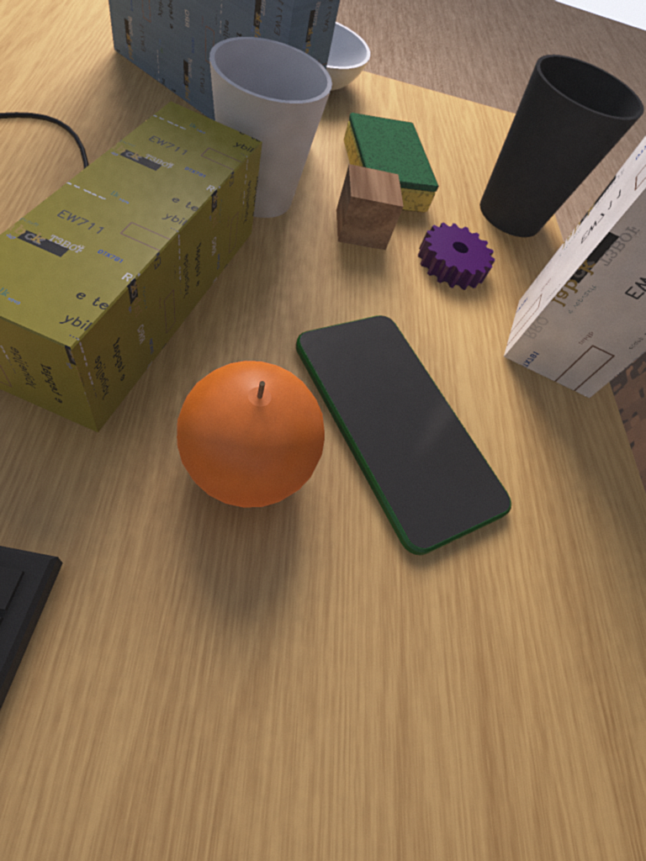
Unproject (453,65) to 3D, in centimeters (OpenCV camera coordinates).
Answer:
(72.8, -203.5, 274.8)

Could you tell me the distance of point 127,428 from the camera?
271 mm

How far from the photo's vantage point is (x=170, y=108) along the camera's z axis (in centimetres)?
31.0

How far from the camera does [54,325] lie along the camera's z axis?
8.27 inches

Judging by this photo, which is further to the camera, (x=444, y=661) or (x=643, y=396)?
(x=643, y=396)

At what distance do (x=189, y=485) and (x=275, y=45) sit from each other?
12.17 inches

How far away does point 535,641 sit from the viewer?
261 mm

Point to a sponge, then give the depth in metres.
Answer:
[393, 155], 0.424 metres

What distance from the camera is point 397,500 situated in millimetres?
276

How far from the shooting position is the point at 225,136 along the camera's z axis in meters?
0.307

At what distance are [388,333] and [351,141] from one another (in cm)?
21.9

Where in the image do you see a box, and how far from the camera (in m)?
(121, 261), 0.237 m

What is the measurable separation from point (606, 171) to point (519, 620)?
2961mm

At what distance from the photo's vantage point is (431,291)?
386 millimetres

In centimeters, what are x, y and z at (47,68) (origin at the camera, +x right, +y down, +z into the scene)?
(-23.6, -31.0, 42.2)

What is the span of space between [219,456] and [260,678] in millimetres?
103

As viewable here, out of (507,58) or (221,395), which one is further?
(507,58)

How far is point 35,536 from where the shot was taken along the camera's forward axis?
9.17 inches

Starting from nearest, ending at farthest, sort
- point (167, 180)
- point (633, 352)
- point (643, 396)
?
point (167, 180) < point (633, 352) < point (643, 396)
